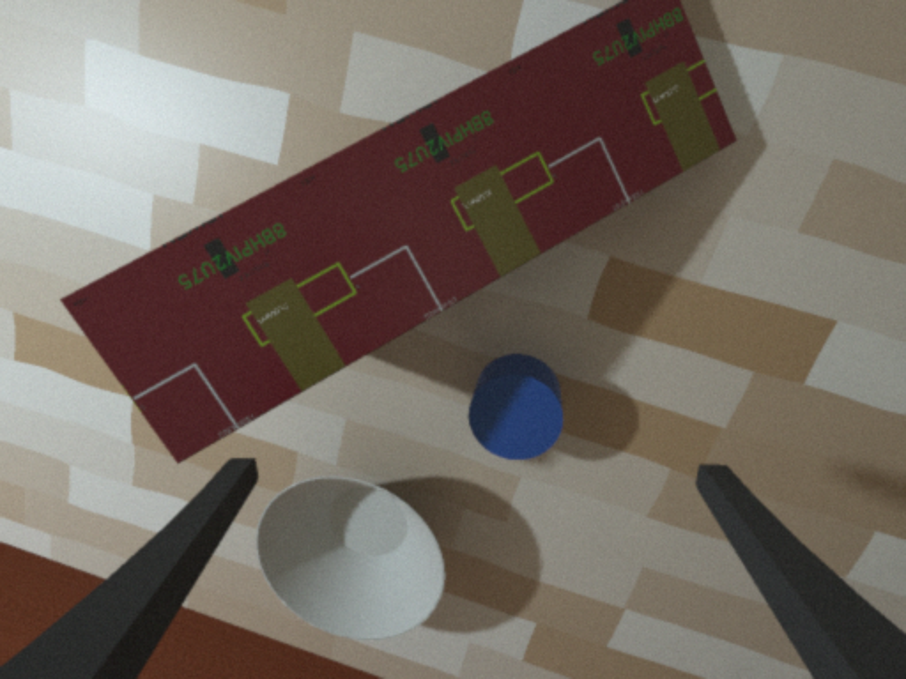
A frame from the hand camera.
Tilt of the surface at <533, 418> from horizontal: 0 degrees
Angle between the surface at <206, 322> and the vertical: 68 degrees
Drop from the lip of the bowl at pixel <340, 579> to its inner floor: 3.3 centimeters
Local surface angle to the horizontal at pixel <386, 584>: 51 degrees
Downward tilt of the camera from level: 70 degrees
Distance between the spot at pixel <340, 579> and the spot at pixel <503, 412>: 14.8 centimeters
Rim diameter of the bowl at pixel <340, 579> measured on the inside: 9.9 centimeters
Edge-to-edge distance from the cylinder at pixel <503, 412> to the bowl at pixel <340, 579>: 4.6 centimeters
